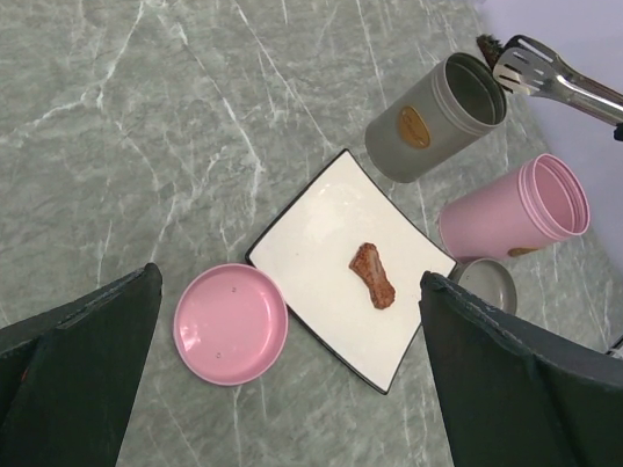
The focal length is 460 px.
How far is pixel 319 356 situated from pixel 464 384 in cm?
39.8

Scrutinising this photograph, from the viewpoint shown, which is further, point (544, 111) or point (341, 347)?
point (544, 111)

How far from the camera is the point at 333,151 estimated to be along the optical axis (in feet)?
1.972

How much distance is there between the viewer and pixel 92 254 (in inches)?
16.31

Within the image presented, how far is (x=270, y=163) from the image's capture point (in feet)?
1.790

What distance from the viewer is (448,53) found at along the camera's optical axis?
32.19 inches

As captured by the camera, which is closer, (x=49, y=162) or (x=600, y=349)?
(x=49, y=162)

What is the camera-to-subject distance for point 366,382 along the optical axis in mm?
510

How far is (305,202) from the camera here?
21.02 inches

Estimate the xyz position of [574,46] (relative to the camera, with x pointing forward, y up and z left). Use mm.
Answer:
(850, 354, -498)

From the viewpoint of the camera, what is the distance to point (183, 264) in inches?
17.85

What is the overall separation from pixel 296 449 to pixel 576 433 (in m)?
0.430

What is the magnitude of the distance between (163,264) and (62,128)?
167mm

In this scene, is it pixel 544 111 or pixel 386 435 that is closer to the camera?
pixel 386 435

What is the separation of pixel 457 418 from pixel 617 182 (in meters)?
0.931

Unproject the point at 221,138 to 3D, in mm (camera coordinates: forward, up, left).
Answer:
(523, 110, 105)

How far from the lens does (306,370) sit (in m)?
0.481

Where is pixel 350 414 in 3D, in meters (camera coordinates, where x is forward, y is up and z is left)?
(0.489, -0.194, -0.042)

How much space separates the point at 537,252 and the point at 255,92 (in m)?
0.522

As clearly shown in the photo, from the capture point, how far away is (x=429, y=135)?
21.60 inches

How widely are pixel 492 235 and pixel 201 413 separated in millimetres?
412

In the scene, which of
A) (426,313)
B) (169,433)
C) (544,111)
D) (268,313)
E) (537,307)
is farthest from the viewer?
(544,111)

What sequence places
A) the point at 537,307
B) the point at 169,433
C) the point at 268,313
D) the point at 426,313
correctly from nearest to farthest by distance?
the point at 426,313 → the point at 169,433 → the point at 268,313 → the point at 537,307
